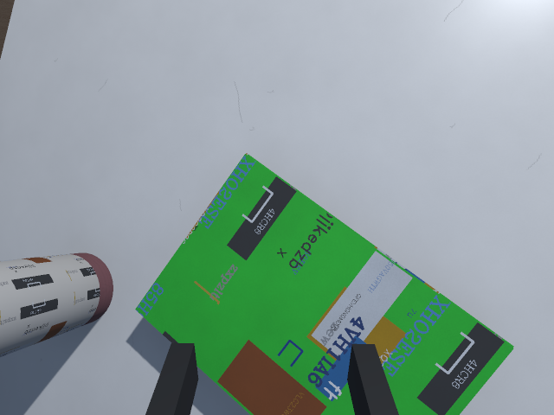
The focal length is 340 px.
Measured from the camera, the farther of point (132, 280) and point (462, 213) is point (132, 280).
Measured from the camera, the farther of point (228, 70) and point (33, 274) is point (228, 70).
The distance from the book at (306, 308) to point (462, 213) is 0.118 m.
